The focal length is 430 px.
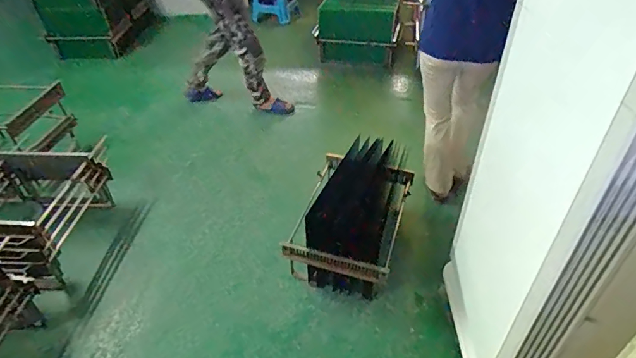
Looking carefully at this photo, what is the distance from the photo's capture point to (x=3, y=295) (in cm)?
147.9

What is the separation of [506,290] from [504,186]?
1.225ft

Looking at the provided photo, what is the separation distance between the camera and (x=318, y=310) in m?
1.73

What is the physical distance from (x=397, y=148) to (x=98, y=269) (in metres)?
1.43

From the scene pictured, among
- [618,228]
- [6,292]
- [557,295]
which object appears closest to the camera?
[618,228]

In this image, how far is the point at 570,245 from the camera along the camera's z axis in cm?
85.9

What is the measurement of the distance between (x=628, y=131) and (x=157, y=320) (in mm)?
1697

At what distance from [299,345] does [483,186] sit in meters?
0.89

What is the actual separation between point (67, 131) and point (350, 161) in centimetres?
169.9

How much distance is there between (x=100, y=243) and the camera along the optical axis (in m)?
1.99

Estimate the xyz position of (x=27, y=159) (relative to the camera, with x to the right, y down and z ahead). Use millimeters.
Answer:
(-1423, -98, 2106)

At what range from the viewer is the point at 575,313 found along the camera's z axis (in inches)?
38.44

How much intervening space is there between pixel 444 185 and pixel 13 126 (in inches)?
91.64

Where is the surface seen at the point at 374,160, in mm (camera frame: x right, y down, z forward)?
(246, -81, 1867)

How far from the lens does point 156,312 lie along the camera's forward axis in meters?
1.78

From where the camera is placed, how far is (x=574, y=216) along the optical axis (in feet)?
2.73

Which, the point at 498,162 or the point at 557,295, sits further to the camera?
the point at 498,162

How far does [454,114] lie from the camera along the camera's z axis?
80.26 inches

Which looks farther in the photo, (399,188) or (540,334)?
(399,188)

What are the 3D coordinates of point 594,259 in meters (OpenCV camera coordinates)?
(0.553, 0.160, 0.860)

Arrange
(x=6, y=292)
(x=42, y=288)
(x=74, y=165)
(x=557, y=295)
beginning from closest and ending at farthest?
1. (x=557, y=295)
2. (x=6, y=292)
3. (x=42, y=288)
4. (x=74, y=165)

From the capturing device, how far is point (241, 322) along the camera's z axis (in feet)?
5.72
